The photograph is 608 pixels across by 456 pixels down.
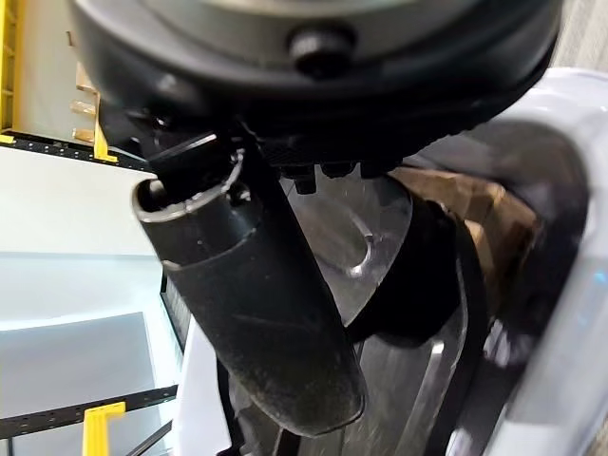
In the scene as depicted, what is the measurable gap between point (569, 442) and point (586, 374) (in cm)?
3.0

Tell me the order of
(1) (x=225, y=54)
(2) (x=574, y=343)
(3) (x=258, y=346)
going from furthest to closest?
(2) (x=574, y=343) → (3) (x=258, y=346) → (1) (x=225, y=54)

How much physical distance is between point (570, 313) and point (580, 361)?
0.018 meters

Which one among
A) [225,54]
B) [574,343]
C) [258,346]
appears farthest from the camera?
[574,343]

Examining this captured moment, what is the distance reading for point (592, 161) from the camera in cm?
10.7

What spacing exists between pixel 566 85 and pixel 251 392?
17.0cm

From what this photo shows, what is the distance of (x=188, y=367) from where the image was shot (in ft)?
1.573

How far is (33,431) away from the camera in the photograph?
27.31 inches

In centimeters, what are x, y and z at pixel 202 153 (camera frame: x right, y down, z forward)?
(-2.0, -1.7, 5.6)

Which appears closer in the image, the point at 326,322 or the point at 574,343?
the point at 326,322

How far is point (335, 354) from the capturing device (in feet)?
0.265

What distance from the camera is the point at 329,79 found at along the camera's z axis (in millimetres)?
47

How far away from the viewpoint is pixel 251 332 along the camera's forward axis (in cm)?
7.0

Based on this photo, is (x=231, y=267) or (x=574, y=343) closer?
(x=231, y=267)

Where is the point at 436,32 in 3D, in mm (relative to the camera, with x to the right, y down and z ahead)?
(19, -30, 42)

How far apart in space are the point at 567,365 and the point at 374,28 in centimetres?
13.8

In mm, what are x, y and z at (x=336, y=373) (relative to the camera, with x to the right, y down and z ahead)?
(10, 39, 83)

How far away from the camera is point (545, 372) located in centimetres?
11.3

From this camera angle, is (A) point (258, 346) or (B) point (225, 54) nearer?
(B) point (225, 54)

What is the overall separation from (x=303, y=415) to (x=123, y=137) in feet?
0.286

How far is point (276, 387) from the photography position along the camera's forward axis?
0.079 meters

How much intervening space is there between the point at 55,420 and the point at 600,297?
42.27 inches

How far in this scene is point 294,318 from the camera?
0.233 feet
